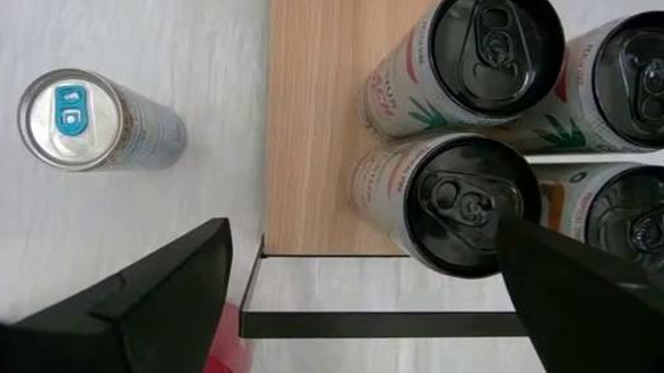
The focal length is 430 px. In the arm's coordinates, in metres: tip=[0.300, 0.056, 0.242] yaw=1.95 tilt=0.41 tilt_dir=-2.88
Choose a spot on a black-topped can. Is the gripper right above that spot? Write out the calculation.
Black-topped can: pixel (634, 99)
Spot straight below the gripper: (325, 210)
Offset right in the image ≈ 0.114 m
Offset up in the image ≈ 0.050 m
Image right, in the arm's axes = (cos(yaw), sin(yaw)) = (cos(1.95), sin(1.95)) = (-0.370, 0.929)
Image up, in the arm's axes = (-sin(yaw), cos(yaw)) = (-0.929, -0.370)
Move = offset right × image right + offset up × image up = 0.114 × (-0.370, 0.929) + 0.050 × (-0.929, -0.370) = (-0.089, 0.087) m
Target = tip + move = (0.300, 0.056) + (-0.089, 0.087) = (0.211, 0.143) m
Distance to move = √((-0.089)² + 0.087²) = 0.124 m
Lined up (within 0.02 m)? 0.124 ≥ 0.02, so no
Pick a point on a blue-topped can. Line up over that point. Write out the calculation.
Blue-topped can: pixel (92, 127)
Spot straight below the gripper: (325, 210)
Offset right in the image ≈ -0.122 m
Offset up in the image ≈ 0.045 m
Image right, in the arm's axes = (cos(yaw), sin(yaw)) = (cos(1.95), sin(1.95)) = (-0.370, 0.929)
Image up, in the arm's axes = (-sin(yaw), cos(yaw)) = (-0.929, -0.370)
Move = offset right × image right + offset up × image up = -0.122 × (-0.370, 0.929) + 0.045 × (-0.929, -0.370) = (0.003, -0.130) m
Target = tip + move = (0.300, 0.056) + (0.003, -0.130) = (0.303, -0.074) m
Distance to move = √(0.003² + (-0.130)²) = 0.130 m
Lined up already (within 0.02 m)? 0.130 ≥ 0.02, so no
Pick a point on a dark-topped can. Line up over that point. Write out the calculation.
Dark-topped can: pixel (467, 73)
Spot straight below the gripper: (325, 210)
Offset right in the image ≈ 0.045 m
Offset up in the image ≈ 0.059 m
Image right, in the arm's axes = (cos(yaw), sin(yaw)) = (cos(1.95), sin(1.95)) = (-0.370, 0.929)
Image up, in the arm's axes = (-sin(yaw), cos(yaw)) = (-0.929, -0.370)
Move = offset right × image right + offset up × image up = 0.045 × (-0.370, 0.929) + 0.059 × (-0.929, -0.370) = (-0.071, 0.020) m
Target = tip + move = (0.300, 0.056) + (-0.071, 0.020) = (0.229, 0.076) m
Distance to move = √((-0.071)² + 0.020²) = 0.074 m
Lined up already (within 0.02 m)? 0.074 ≥ 0.02, so no
